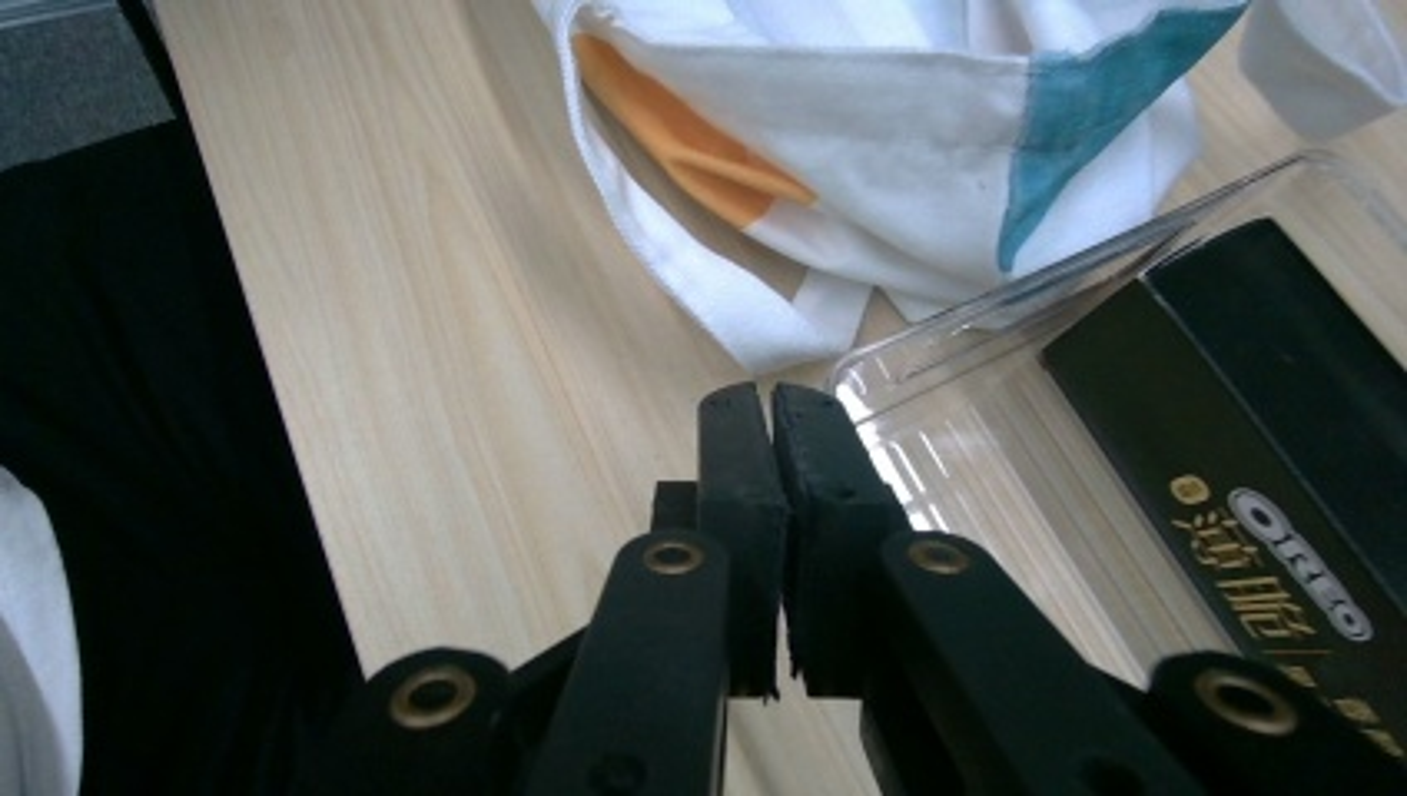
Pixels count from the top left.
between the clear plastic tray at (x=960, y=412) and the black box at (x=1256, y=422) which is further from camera clear plastic tray
